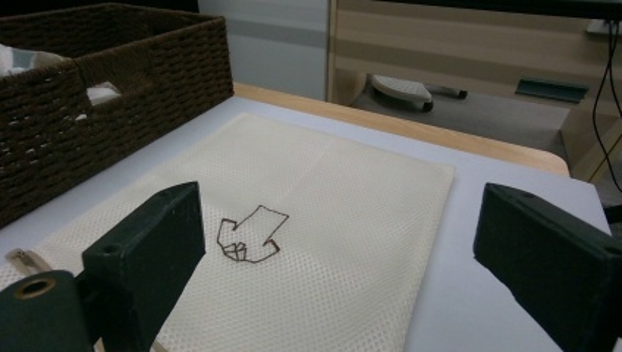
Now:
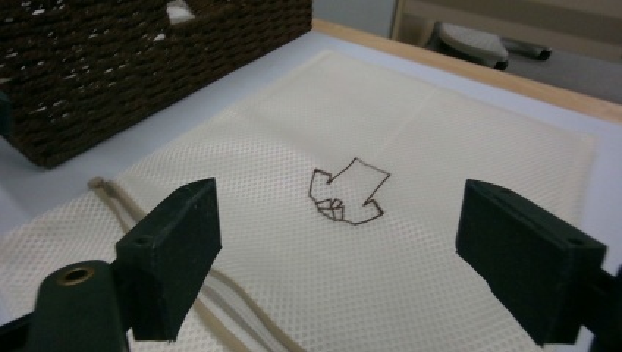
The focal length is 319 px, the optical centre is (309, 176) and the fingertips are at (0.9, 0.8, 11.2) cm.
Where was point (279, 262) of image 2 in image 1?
[184, 303]
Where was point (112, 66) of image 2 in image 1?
[33, 146]
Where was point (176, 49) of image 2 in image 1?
[99, 125]
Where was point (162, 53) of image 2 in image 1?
[84, 130]
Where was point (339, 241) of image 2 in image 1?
[240, 278]
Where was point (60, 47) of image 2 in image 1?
out of view
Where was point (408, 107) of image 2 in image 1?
[310, 157]
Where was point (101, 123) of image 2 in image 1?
[23, 198]
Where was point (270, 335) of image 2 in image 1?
out of view
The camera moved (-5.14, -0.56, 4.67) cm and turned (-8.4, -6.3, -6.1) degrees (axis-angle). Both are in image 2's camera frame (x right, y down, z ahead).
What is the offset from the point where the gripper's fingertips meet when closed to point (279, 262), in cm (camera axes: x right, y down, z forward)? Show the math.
In image 1: (184, 303)
Lens distortion: small
Without the rotation = (184, 303) rotated by (8.4, 6.3, 6.1) degrees = (218, 237)
Shift in x = 218 - 279 = -61 px
Pixels from centre = 218 - 309 = -91 px
Depth = (focal length * move right - pixels from centre * move ahead) / shift = (319 * (-5.14) - (-91) * 4.67) / (-61) = (-1639.66 - (-424.97)) / (-61) = -1214.69 / (-61) = 19.9 cm
Right of the camera = (x - centre x) * depth / focal length = (279 - 309) * 19.9 / 319 = -1.9 cm
Down from the camera = (y - centre y) * depth / focal length = (262 - 176) * 19.9 / 319 = 5.4 cm
From the fingertips = (right, down, depth) - fingertips = (-1.9, 5.4, 19.9) - (0.9, 0.8, 11.2) = (-2.8, 4.6, 8.7) cm
Between the fingers? no
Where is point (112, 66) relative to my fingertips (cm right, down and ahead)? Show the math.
In image 1: (33, 146)
Lens distortion: small
Without the rotation = (33, 146) rotated by (8.4, 6.3, 6.1) degrees = (89, 76)
Shift in x = 89 - 112 = -23 px
Pixels from centre = 89 - 309 = -220 px
Depth = (focal length * move right - pixels from centre * move ahead) / shift = (319 * (-5.14) - (-220) * 4.67) / (-23) = (-1639.66 - (-1027.4)) / (-23) = -612.26 / (-23) = 26.6 cm
Right of the camera ≈ -16.7 cm
Down from the camera ≈ -9.2 cm
From the fingertips = (right, down, depth) - fingertips = (-16.7, -9.2, 26.6) - (0.9, 0.8, 11.2) = (-17.6, -10.0, 15.4) cm
Between the fingers? no
